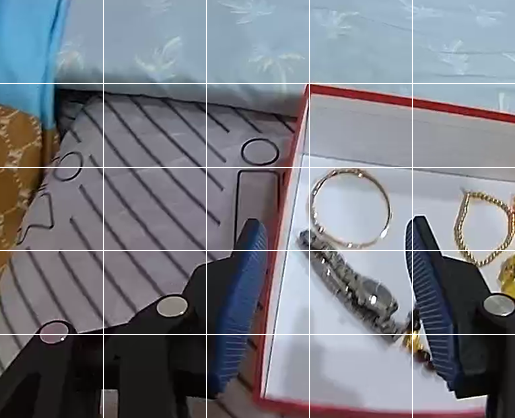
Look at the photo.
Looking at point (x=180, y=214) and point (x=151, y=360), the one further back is point (x=180, y=214).
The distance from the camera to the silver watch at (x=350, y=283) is 23.2cm.
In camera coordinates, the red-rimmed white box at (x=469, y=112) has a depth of 23.4cm.
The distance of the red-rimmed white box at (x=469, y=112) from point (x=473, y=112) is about 0.3cm.
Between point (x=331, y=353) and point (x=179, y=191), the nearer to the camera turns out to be point (x=331, y=353).
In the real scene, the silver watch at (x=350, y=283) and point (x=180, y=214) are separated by 11.4cm, point to point.
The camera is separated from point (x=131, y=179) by 27.8cm.
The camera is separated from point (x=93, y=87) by 30.1cm.
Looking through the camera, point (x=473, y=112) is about 23.4cm away.
